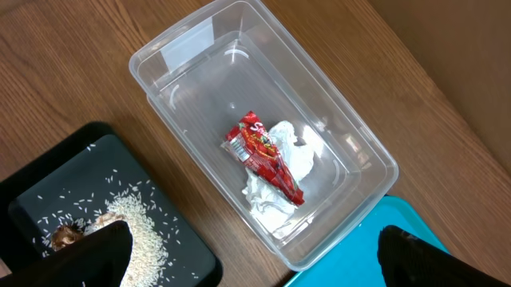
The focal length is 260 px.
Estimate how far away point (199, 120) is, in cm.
39.8
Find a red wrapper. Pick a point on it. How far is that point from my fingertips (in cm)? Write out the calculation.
Where the fingertips would meet: at (254, 236), depth ≈ 9.5 cm
Red wrapper: at (249, 143), depth ≈ 33.7 cm
Ahead = object depth − fingertip depth = 33.7 − 9.5 = 24.2 cm
Right of the fingertips ≈ -0.9 cm
Down from the fingertips ≈ -3.4 cm
Total distance = √(ahead² + right² + down²) = √(24.2² + (-0.9)² + (-3.4)²) = 24.5 cm
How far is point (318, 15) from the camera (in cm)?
46.5
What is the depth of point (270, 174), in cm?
33.3
